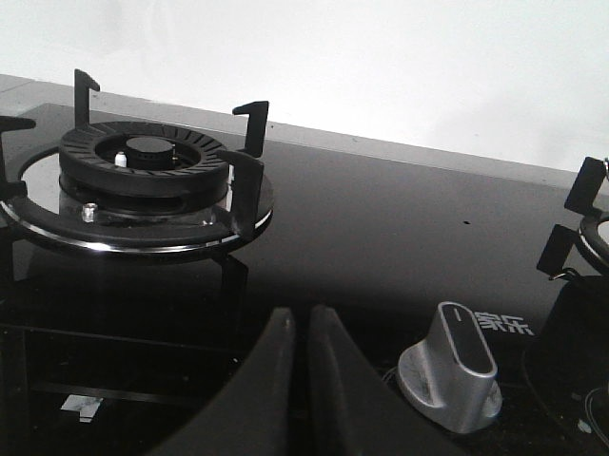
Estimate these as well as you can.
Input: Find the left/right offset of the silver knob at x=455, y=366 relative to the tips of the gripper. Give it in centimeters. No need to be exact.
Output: right 6cm
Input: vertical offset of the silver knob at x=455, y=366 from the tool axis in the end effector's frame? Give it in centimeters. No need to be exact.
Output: down 4cm
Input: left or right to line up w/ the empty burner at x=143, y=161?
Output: left
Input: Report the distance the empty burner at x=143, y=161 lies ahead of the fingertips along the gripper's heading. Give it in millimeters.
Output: approx. 199mm
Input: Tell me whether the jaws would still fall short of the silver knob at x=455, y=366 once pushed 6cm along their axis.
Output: no
